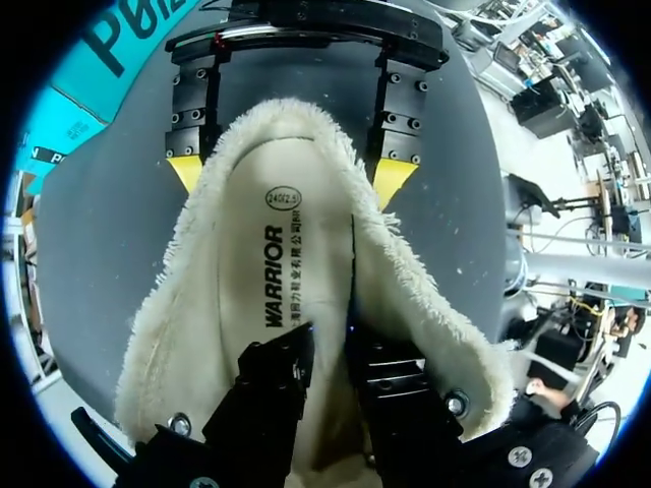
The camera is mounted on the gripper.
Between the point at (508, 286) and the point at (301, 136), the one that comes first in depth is the point at (301, 136).
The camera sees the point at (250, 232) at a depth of 96 millimeters.
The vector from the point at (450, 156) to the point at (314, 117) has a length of 114 millimeters.
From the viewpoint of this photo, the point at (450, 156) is 136 millimeters away.
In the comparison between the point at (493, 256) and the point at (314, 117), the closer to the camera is the point at (314, 117).
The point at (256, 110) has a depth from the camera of 73 millimeters.
